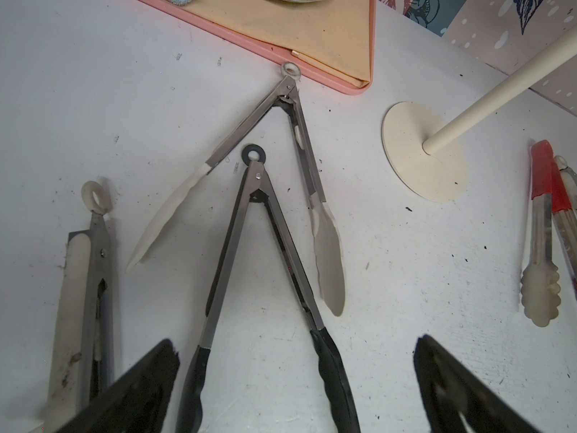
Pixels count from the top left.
Query: Euclidean distance, fingertips → the pink tray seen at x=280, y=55?
Result: 11.3 inches
